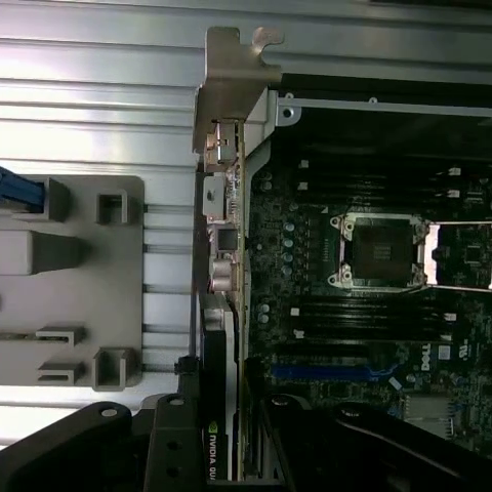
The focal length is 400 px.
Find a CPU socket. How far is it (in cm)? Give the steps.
Location: (381, 245)
Edge pixels: (339, 250), (423, 254)
Size in pixels = sqrt((423 - 339)^2 + (254 - 250)^2) = 84 px
Real size ≈ 8.1 cm
Distance = focal length * real size / size in pixels = 400 * 8.1 / 84 = 38.6 cm
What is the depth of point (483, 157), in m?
0.381
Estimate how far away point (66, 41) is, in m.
0.405
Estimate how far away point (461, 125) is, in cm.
28.4
